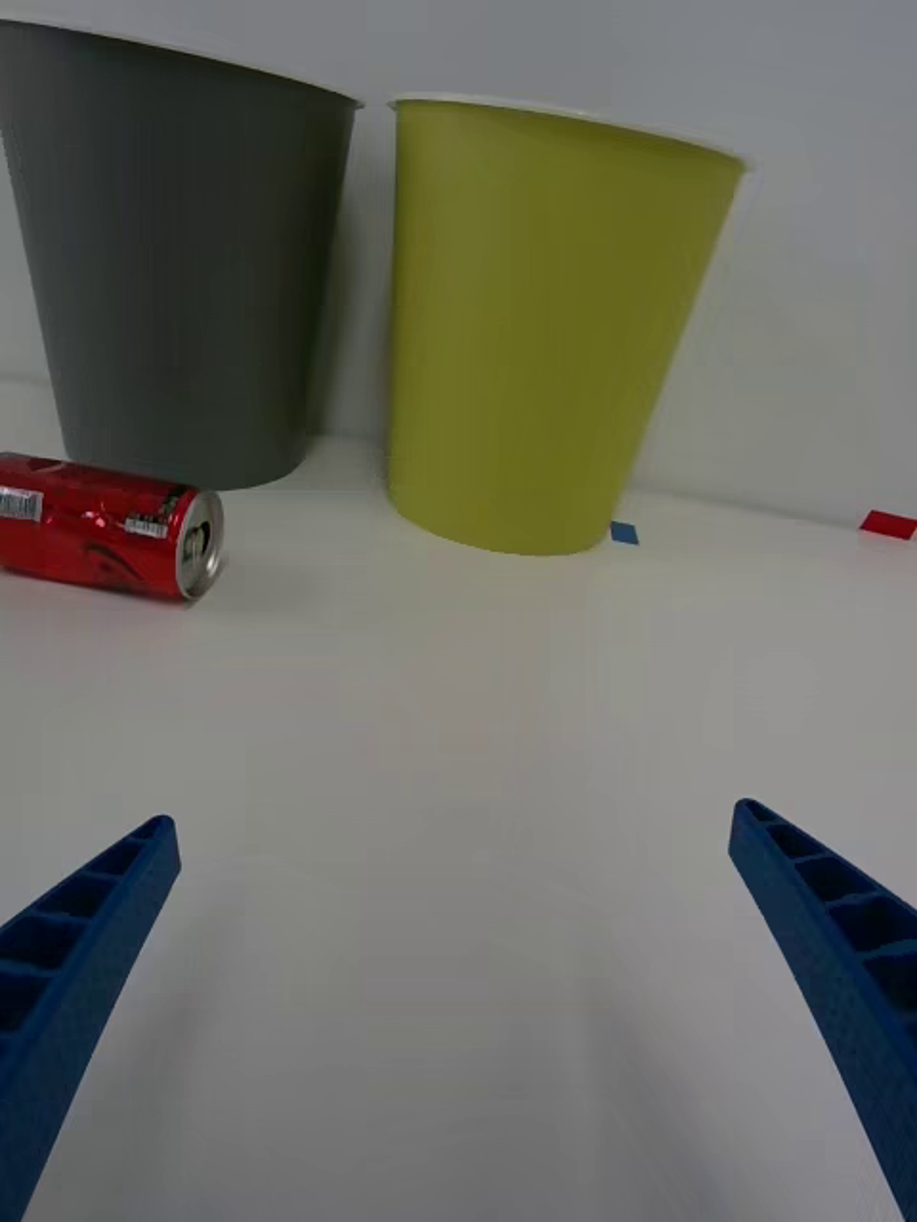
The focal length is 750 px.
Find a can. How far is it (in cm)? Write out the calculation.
Pixel: (96, 526)
Edge pixels: (97, 588), (117, 473)
Size in pixels = sqrt((117 - 97)^2 + (588 - 473)^2) = 117 px
Real size: about 5.4 cm
Depth = focal length * real size / size in pixels = 750 * 5.4 / 117 = 34.6 cm
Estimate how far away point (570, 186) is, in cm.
35.2
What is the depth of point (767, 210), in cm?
51.4
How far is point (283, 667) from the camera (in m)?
0.323
